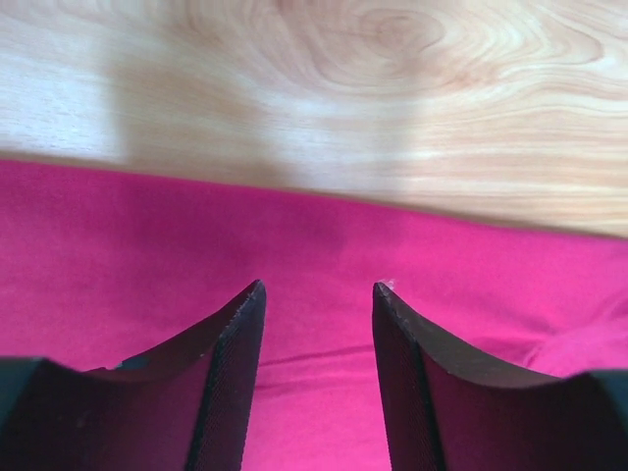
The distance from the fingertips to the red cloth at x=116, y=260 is 7.3 cm.
